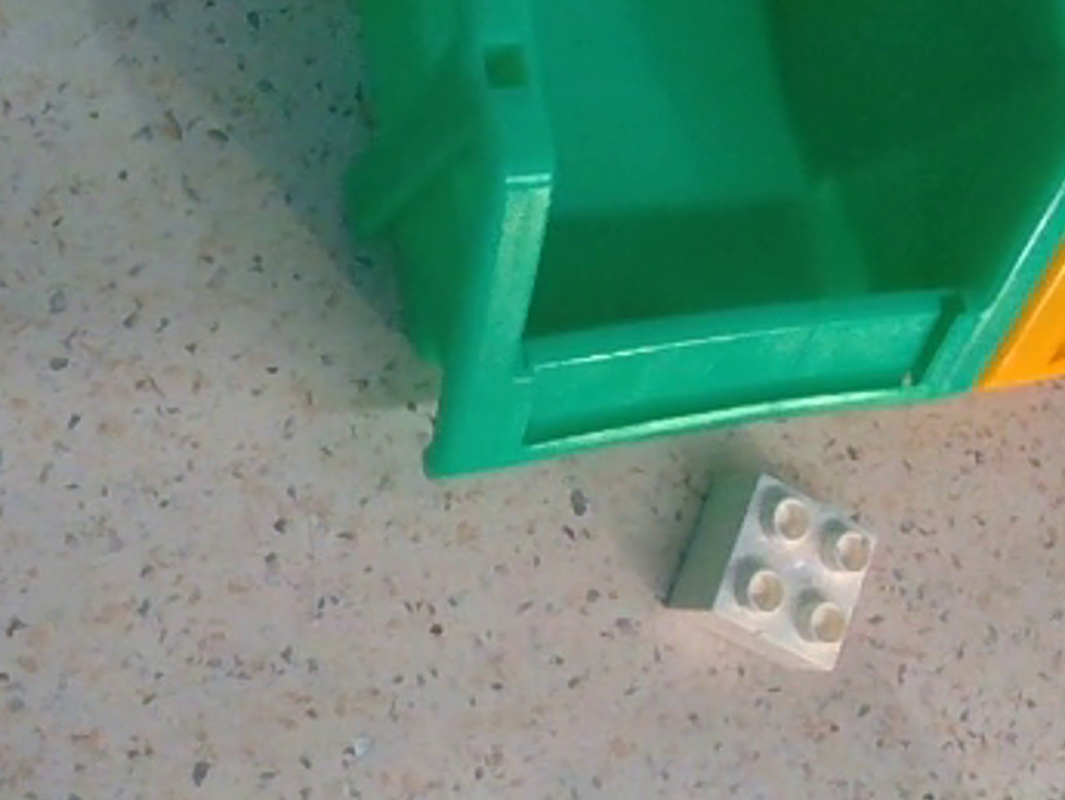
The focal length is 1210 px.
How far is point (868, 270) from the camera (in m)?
0.26
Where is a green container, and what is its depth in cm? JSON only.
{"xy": [745, 78], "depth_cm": 27.6}
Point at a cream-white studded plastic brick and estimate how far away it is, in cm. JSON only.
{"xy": [779, 560], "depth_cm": 24.8}
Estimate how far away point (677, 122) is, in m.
0.27
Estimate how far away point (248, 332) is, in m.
0.24
